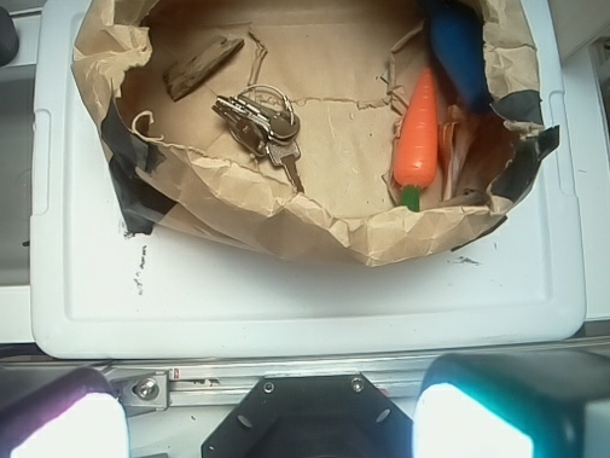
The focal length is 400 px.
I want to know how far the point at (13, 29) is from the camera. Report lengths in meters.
approx. 0.291 metres
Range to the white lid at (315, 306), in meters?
approx. 0.288 metres
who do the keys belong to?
i can't tell from the photo who owns them.
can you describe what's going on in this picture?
a crumpled brown paper bag with black tape on it sits on a white plastic surface, seen from above. inside are a bunch of keys, an orange toy carrot, a brown piece that looks like wood and something blue. parts of the gripper show along the bottom edge, with a metal rail behind them.
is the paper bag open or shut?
it's open
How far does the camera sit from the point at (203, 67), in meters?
approx. 0.300 metres
